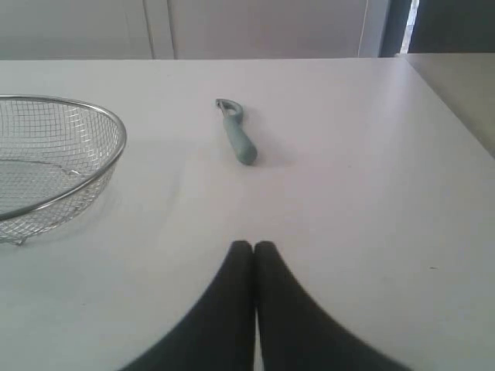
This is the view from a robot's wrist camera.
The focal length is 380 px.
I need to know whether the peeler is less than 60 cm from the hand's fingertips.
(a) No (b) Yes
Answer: b
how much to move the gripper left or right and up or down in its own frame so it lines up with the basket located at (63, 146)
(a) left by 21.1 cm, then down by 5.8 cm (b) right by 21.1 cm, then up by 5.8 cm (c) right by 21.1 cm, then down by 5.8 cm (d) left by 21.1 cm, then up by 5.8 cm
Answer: a
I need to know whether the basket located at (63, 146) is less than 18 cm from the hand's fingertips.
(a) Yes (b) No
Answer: b
